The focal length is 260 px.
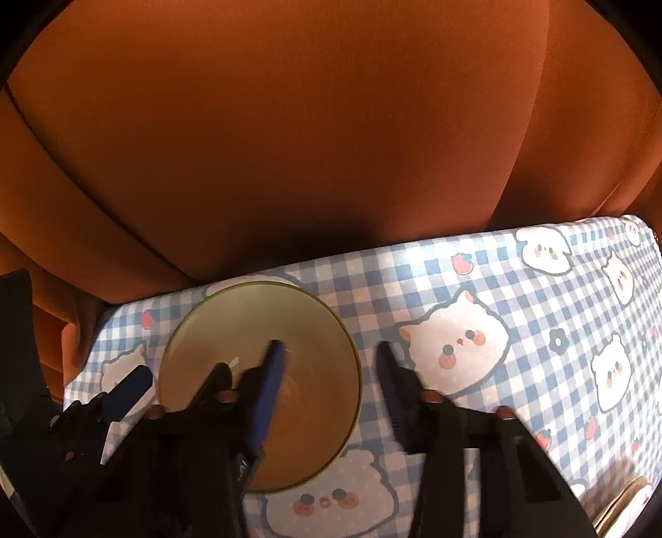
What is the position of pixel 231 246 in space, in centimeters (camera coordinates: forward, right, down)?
(21.1, -8.5, -3.3)

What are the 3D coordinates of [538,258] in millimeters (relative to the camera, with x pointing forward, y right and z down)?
(222, 245, -30)

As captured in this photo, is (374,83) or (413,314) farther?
(413,314)

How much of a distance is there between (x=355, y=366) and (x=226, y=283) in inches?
6.77

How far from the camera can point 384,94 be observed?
0.112m

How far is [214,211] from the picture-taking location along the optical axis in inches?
6.71

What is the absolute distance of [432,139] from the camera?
0.144m

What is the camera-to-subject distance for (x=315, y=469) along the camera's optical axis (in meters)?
0.101

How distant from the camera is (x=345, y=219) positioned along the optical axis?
0.687 feet

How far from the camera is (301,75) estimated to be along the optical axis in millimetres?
96

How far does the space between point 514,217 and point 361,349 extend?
0.234 meters

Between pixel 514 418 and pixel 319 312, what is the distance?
0.113 m

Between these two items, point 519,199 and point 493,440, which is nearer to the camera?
point 493,440

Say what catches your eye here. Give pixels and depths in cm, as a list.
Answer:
- rust-orange curtain (331, 145): 14.2 cm

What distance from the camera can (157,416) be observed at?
65 millimetres

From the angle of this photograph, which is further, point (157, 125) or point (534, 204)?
point (534, 204)

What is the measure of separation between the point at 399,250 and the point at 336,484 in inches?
8.34

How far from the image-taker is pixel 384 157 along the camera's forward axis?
0.156m
